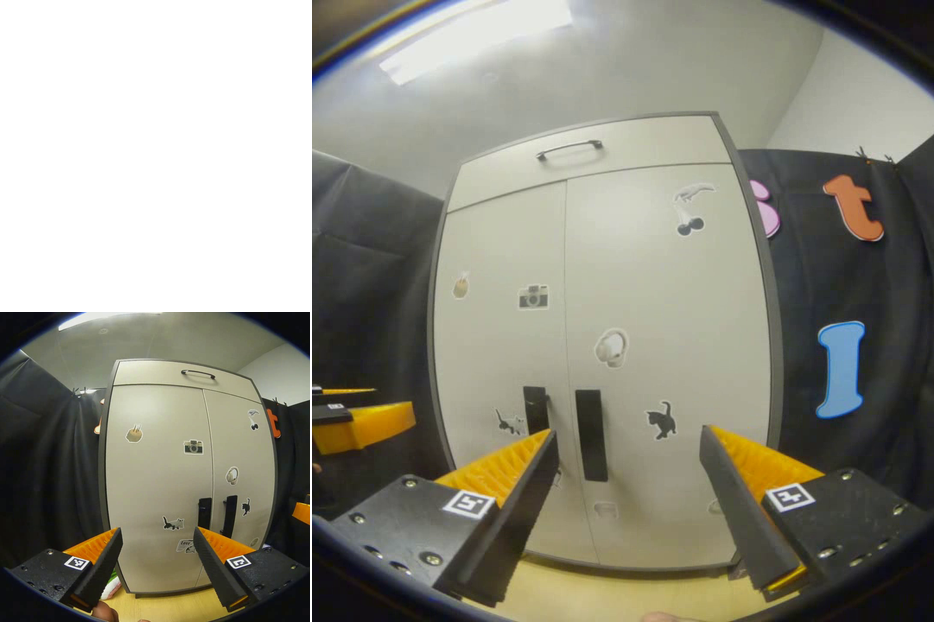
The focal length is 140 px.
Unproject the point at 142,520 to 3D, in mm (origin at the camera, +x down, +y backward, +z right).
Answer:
(141, -297, -30)

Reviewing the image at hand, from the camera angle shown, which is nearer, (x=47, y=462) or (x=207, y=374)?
(x=207, y=374)

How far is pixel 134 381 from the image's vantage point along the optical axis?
32.4 cm

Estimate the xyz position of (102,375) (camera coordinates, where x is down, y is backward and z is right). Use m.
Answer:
(-1.267, -1.248, -0.641)

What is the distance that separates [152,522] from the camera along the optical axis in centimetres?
29.7

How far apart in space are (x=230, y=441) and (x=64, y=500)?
2.627ft

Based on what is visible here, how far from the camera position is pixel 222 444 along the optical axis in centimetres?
31.8

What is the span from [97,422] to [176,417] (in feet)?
2.104

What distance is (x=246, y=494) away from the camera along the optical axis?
30.9 centimetres

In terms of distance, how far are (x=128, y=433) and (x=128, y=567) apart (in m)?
0.414

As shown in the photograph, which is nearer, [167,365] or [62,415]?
[167,365]

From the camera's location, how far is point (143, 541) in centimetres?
29.3

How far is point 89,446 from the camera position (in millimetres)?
763

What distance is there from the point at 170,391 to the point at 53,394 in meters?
0.644

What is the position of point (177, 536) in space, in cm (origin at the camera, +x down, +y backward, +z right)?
(19.2, -29.6, 5.4)

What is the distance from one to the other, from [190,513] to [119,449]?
0.236 meters

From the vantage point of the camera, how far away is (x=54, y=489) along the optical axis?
561 millimetres

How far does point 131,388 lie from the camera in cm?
32.0

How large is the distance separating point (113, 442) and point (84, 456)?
0.557 meters

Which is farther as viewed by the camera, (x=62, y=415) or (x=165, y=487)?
(x=62, y=415)

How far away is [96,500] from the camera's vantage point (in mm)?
753
